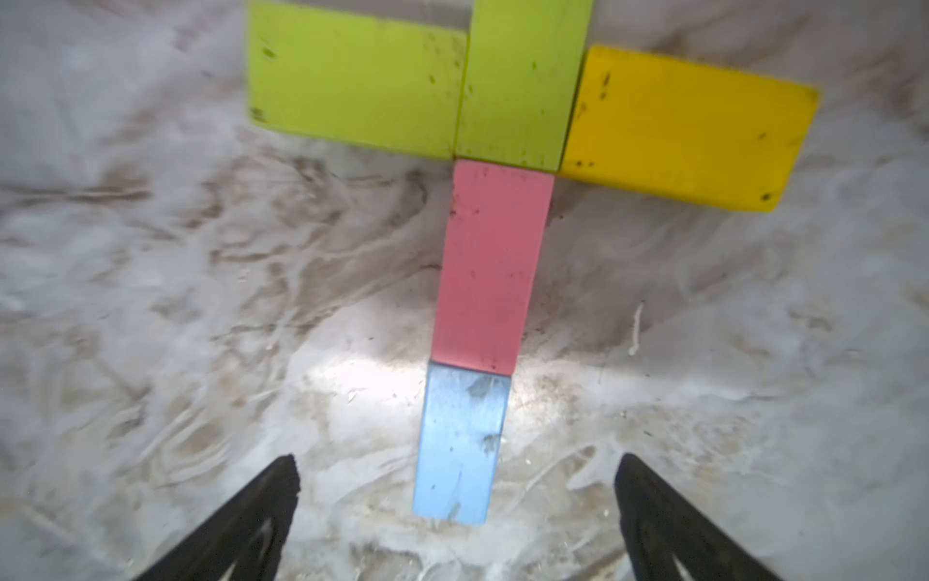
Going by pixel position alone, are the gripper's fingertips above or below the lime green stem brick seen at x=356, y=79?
Below
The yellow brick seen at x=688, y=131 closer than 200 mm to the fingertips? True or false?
True
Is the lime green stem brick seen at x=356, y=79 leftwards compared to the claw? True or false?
True
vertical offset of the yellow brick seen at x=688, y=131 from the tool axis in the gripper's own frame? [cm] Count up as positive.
8.4
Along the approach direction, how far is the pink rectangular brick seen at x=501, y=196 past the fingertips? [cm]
3.2
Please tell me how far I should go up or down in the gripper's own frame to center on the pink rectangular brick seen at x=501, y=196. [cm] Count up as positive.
6.8
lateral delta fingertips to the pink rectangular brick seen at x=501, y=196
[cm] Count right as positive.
1.2
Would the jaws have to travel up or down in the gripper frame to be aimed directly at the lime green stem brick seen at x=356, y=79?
up
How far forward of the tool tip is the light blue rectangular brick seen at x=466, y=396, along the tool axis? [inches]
0.8
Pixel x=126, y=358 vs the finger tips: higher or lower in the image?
Higher
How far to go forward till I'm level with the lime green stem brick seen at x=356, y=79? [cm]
4.0
